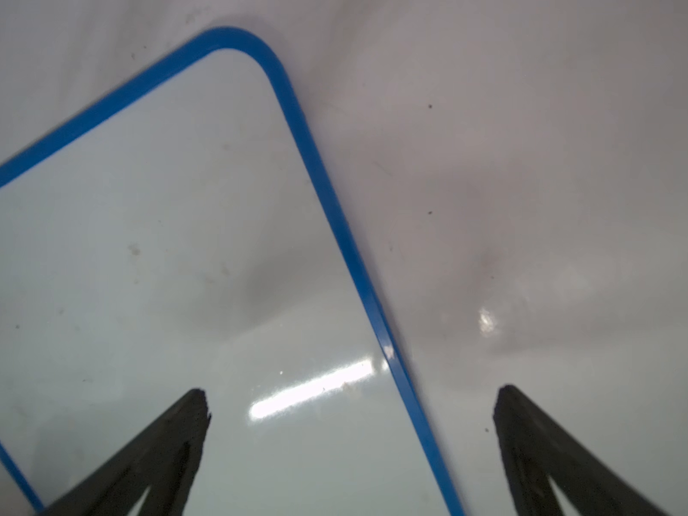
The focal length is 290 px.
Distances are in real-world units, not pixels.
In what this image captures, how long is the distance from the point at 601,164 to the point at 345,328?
0.109 m

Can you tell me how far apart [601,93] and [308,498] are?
0.200 m

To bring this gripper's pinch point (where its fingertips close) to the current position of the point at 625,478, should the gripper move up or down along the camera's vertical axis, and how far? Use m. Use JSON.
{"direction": "down", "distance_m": 0.041}

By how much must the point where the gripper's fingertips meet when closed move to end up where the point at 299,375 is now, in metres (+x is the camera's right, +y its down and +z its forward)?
(-0.022, 0.001, 0.036)

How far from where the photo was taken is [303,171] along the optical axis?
0.110 metres

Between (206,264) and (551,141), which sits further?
(206,264)

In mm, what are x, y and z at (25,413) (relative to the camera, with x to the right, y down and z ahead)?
(-165, 75, 154)

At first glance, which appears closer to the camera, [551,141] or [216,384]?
[551,141]

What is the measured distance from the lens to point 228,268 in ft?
0.403

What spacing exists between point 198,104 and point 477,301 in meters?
0.129

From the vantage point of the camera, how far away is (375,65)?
0.323ft

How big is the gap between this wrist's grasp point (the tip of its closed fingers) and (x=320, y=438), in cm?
5.4

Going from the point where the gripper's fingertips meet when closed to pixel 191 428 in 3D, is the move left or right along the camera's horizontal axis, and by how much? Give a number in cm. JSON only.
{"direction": "left", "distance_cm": 5.0}

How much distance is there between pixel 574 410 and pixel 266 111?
167mm

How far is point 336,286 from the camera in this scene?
0.394ft

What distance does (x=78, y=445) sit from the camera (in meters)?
0.156

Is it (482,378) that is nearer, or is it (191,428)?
(191,428)

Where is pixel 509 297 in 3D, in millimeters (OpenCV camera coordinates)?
(65, 14, 113)

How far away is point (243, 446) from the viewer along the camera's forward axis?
145 millimetres

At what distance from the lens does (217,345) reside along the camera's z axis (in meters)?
0.133

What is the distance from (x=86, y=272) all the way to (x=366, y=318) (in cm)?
12.5

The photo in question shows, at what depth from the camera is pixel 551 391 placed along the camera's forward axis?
12.0 cm

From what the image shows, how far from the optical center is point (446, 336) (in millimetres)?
120

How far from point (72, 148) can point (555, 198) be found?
188mm

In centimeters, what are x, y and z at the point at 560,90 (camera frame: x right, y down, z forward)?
(7.3, -5.2, 9.4)
